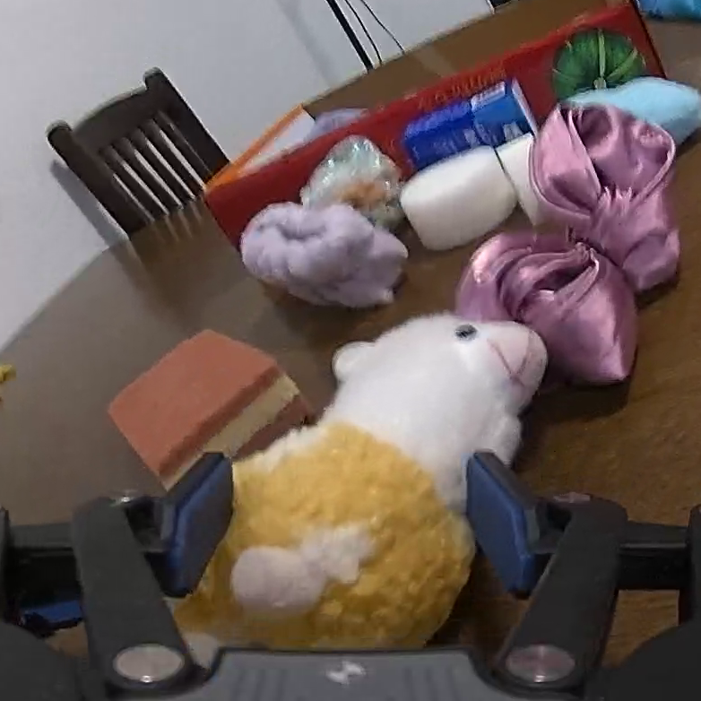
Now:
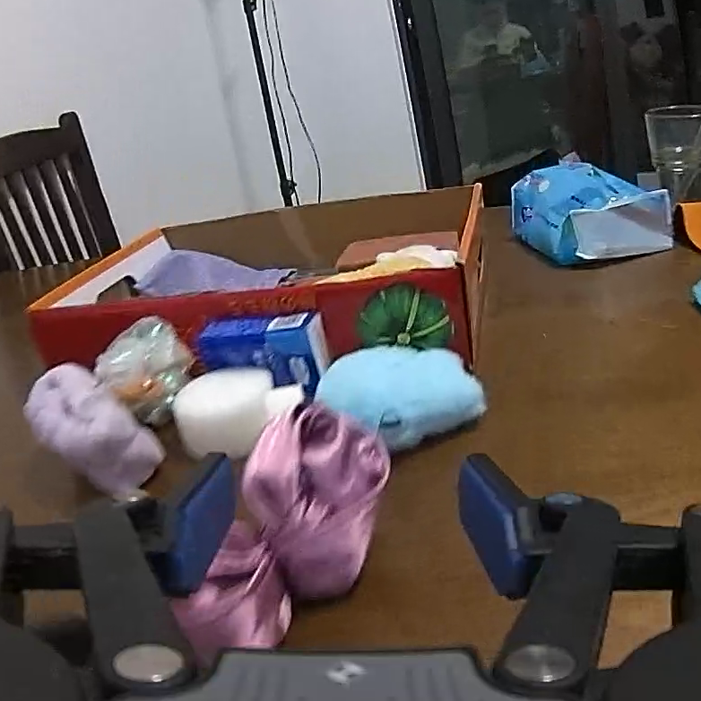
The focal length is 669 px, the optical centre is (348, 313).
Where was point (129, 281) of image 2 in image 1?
[288, 156]
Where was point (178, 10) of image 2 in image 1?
out of view
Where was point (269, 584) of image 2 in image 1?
[613, 274]
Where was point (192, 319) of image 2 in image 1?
[387, 132]
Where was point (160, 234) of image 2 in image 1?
[300, 111]
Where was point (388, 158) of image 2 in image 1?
hidden
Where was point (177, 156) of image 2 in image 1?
[267, 88]
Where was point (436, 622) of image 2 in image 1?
out of view
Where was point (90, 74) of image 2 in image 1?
[153, 33]
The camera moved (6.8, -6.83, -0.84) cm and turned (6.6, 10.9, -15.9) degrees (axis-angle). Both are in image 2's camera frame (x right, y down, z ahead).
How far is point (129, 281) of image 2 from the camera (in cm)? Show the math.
In image 1: (288, 156)
Lens distortion: too large to triangulate
Depth by eye ~ 58.6 cm
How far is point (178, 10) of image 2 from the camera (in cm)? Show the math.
In image 1: out of view, so can't triangulate
Depth by eye ~ 179.7 cm
